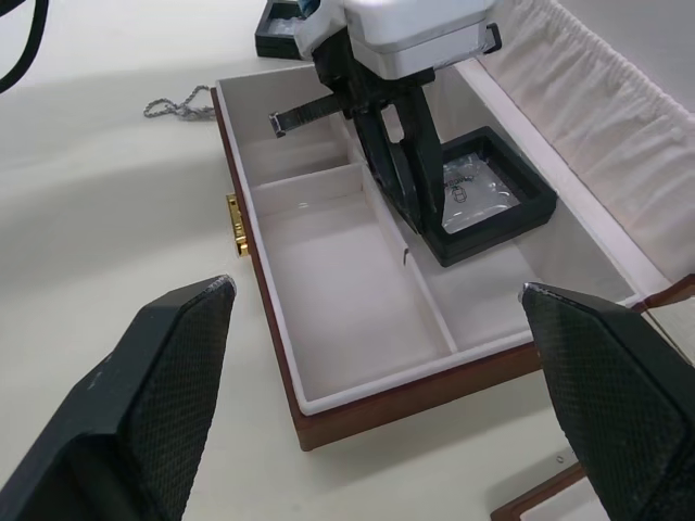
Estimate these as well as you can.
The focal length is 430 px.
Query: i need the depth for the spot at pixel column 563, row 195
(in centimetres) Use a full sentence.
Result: In camera coordinates, the spot at pixel column 563, row 195 has a depth of 22.8 centimetres.
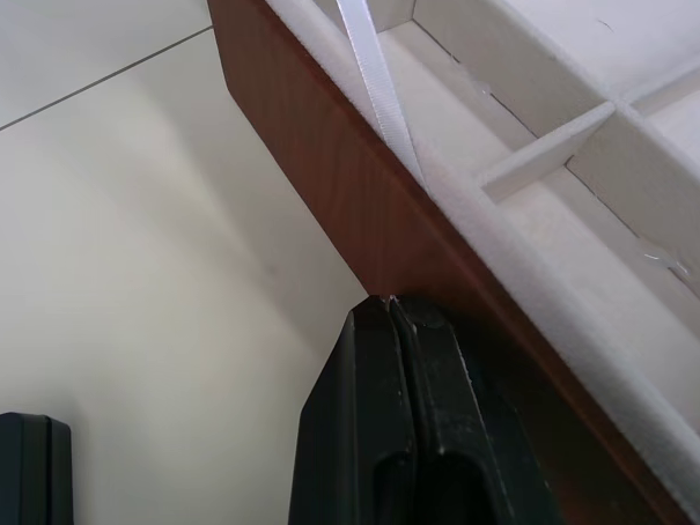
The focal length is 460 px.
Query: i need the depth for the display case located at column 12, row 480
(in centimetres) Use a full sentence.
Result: In camera coordinates, the display case located at column 12, row 480 has a depth of 9.4 centimetres.
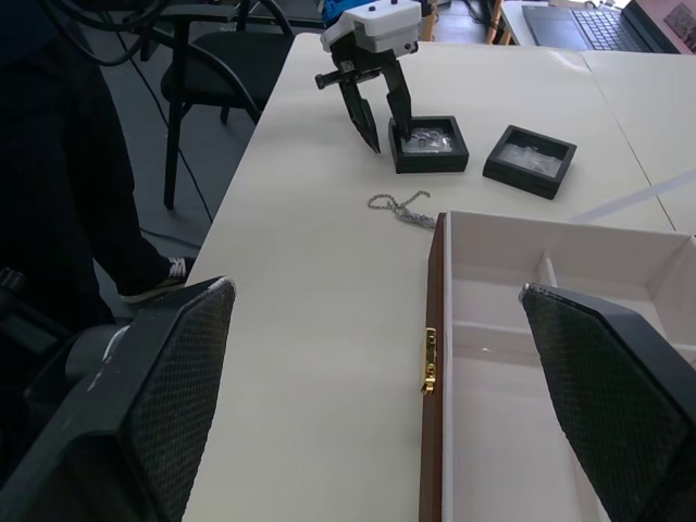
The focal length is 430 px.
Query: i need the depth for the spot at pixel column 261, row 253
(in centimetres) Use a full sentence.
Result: In camera coordinates, the spot at pixel column 261, row 253 has a depth of 34.3 centimetres.
